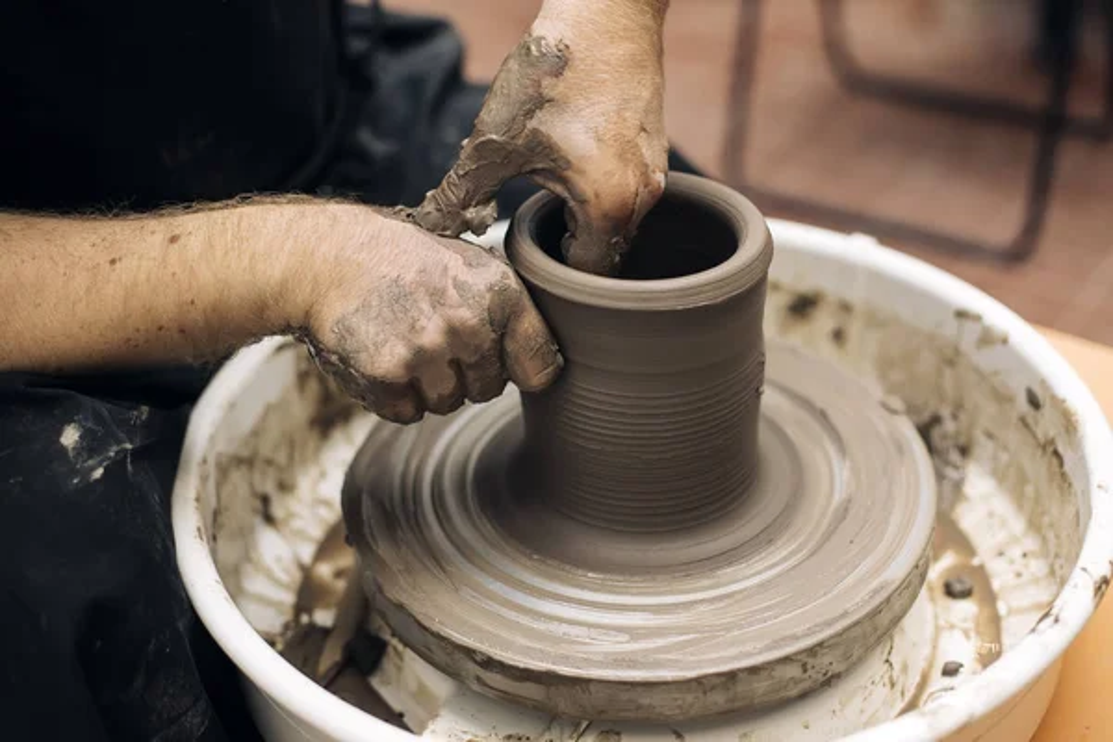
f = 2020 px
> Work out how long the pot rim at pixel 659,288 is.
Approx. 10.8 centimetres
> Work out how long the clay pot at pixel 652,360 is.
Approx. 15.3 centimetres
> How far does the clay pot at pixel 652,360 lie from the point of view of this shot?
Approx. 84.0 centimetres
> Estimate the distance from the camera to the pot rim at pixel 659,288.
Approx. 82.6 centimetres
